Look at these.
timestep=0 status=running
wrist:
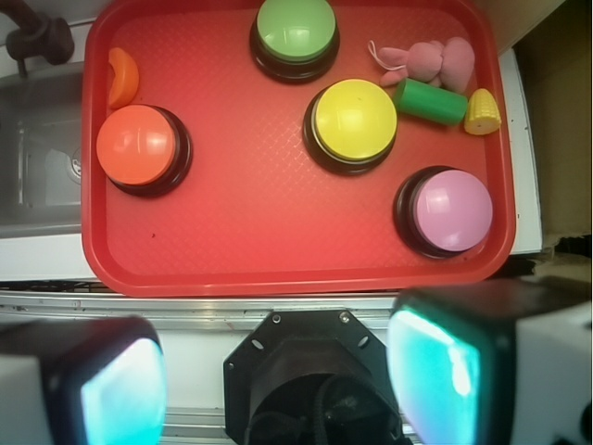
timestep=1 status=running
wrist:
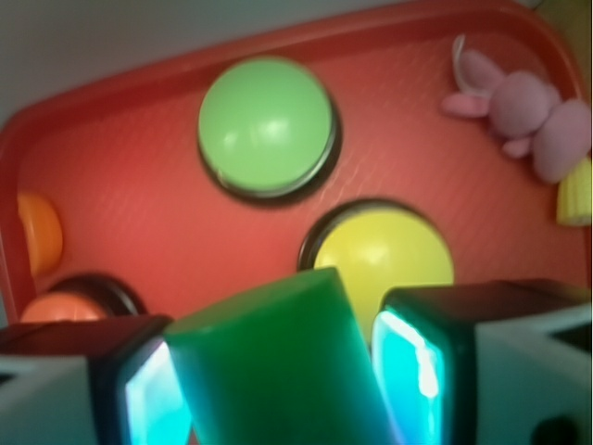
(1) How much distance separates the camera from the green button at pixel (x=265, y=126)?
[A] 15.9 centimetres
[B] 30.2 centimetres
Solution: A
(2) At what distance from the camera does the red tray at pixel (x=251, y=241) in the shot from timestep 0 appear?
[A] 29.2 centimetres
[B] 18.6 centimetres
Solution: A
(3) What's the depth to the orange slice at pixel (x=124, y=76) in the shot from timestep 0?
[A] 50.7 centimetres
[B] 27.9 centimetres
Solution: B
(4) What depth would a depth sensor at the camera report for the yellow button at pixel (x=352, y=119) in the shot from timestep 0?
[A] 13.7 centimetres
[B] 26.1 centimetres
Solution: B
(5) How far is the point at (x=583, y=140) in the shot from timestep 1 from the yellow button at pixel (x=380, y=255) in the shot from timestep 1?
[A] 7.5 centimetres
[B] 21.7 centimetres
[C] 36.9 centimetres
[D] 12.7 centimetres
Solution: D
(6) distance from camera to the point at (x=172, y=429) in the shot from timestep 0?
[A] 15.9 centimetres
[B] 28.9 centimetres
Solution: B
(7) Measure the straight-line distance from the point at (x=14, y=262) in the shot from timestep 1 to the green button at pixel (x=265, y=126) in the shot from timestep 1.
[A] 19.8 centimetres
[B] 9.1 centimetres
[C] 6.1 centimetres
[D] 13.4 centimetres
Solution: A
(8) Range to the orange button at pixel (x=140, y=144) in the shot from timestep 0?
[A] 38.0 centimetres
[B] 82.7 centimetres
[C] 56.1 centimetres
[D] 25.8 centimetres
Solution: D
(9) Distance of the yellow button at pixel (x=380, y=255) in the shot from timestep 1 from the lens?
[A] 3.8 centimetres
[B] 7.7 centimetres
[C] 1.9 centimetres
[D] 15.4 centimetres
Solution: D
